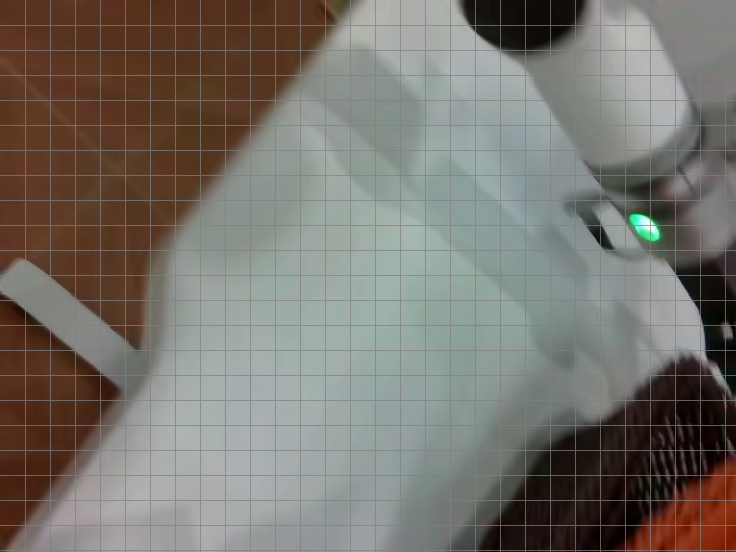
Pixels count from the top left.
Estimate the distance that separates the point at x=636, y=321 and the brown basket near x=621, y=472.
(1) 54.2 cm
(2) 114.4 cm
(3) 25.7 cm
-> (3) 25.7 cm
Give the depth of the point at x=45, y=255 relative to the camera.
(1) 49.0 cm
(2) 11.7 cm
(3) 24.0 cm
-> (3) 24.0 cm
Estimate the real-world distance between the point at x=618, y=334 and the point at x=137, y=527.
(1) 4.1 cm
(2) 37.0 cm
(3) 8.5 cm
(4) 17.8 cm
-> (2) 37.0 cm
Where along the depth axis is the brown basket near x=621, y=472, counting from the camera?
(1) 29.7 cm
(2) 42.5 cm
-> (1) 29.7 cm
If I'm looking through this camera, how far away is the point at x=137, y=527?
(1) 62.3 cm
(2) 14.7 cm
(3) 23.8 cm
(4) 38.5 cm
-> (3) 23.8 cm
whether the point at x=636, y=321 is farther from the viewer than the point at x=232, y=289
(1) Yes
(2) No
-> (1) Yes
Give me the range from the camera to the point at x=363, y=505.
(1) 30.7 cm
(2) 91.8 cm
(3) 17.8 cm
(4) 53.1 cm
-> (1) 30.7 cm
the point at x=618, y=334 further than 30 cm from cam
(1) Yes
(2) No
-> (1) Yes
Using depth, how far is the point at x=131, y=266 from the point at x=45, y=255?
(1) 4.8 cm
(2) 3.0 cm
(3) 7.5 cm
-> (2) 3.0 cm
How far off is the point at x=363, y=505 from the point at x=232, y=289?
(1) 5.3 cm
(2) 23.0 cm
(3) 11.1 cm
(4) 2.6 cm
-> (3) 11.1 cm
